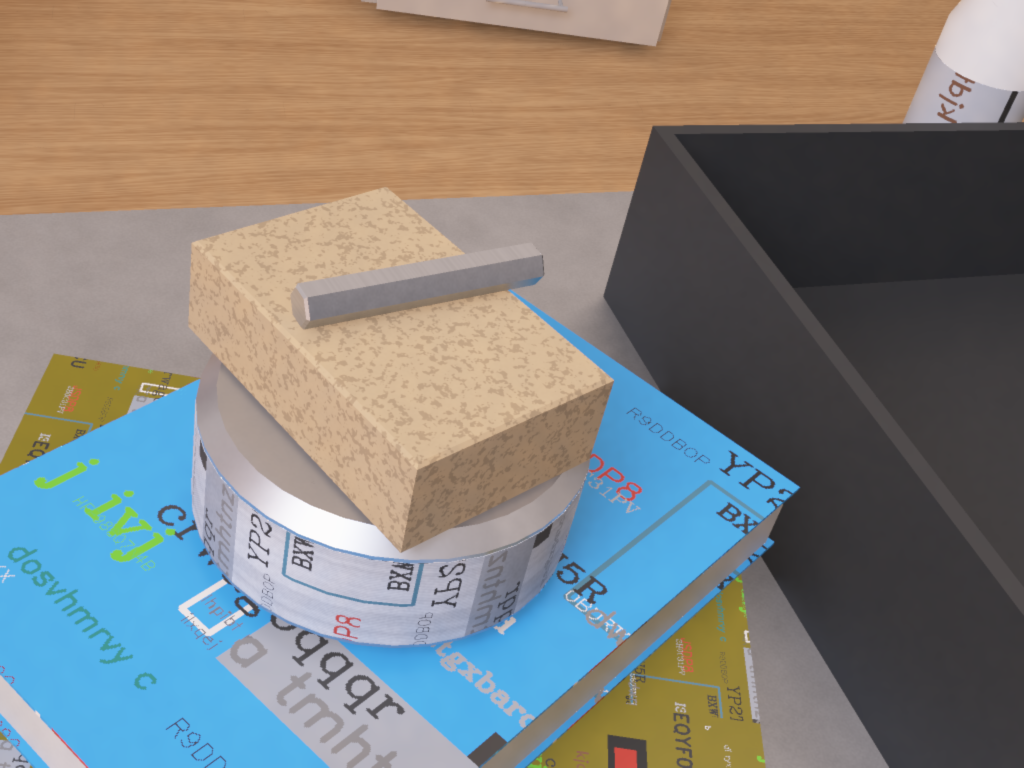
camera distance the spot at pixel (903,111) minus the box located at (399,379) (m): 2.367
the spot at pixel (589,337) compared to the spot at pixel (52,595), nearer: spot at pixel (52,595)
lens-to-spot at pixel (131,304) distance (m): 0.452
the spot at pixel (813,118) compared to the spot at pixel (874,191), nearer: spot at pixel (874,191)
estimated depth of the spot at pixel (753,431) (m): 0.415
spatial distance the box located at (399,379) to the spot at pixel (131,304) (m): 0.231
